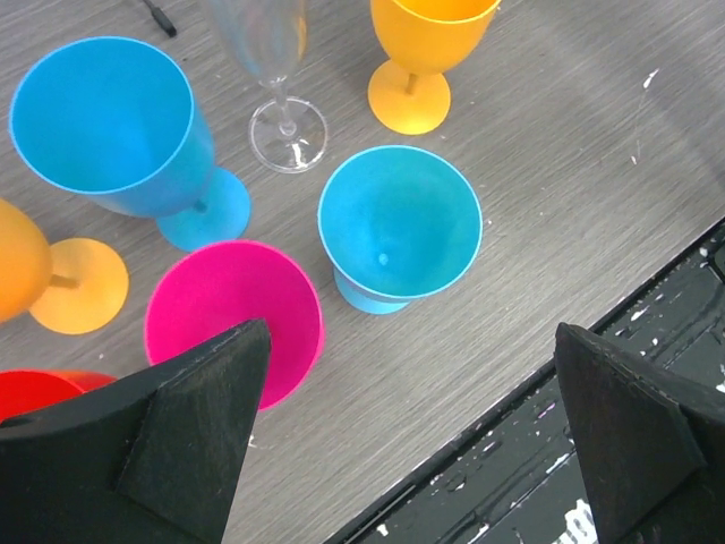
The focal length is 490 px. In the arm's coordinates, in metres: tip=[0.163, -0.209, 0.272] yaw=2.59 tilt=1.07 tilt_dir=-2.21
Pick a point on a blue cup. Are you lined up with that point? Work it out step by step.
Blue cup: at (107, 121)
Where the gripper would land if it went straight down: (362, 356)
Gap right in the picture ≈ -0.162 m
Gap up in the picture ≈ 0.135 m
Picture right, in the arm's axes = (cos(yaw), sin(yaw)) = (cos(2.59), sin(2.59)) = (-0.852, 0.524)
Picture up, in the arm's axes = (-sin(yaw), cos(yaw)) = (-0.524, -0.852)
Move = gap right * picture right + gap up * picture up = -0.162 * (-0.852, 0.524) + 0.135 * (-0.524, -0.852) = (0.067, -0.200) m
New position = tip + move = (0.163, -0.209) + (0.067, -0.200) = (0.230, -0.409) m
Length of the move = sqrt(0.067^2 + (-0.200)^2) = 0.211 m
Lined up (within 0.02 m)? 0.211 >= 0.02, so no
